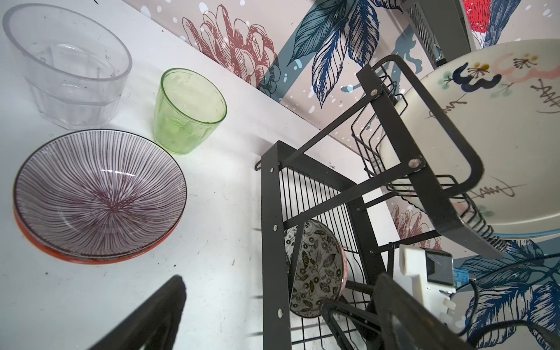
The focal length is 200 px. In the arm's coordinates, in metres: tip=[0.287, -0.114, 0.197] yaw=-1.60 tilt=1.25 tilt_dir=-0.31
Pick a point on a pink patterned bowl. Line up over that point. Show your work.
Pink patterned bowl: at (100, 186)
Spot straight below the gripper: (163, 318)
Gap right in the picture ≈ -0.101 m
Gap up in the picture ≈ 0.097 m
Picture right, in the arm's axes = (cos(yaw), sin(yaw)) = (cos(-1.60), sin(-1.60)) = (-0.029, -1.000)
Picture up, in the arm's axes = (-sin(yaw), cos(yaw)) = (1.000, -0.029)
Move = gap right × picture right + gap up × picture up = -0.101 × (-0.029, -1.000) + 0.097 × (1.000, -0.029) = (0.100, 0.098) m
New position = tip + move = (0.287, -0.114) + (0.100, 0.098) = (0.387, -0.016) m
Distance to move = √(0.100² + 0.098²) = 0.140 m
Lined up before moving (within 0.02 m)? 0.140 ≥ 0.02, so no
